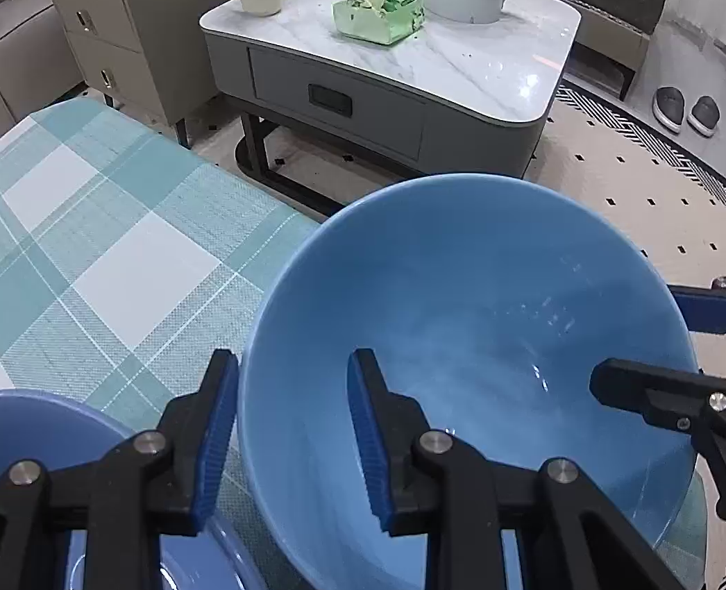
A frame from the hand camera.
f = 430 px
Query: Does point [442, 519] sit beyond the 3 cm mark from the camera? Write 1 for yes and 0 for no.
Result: 1
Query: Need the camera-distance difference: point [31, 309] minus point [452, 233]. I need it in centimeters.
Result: 4.4
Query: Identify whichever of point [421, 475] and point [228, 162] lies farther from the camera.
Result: point [228, 162]
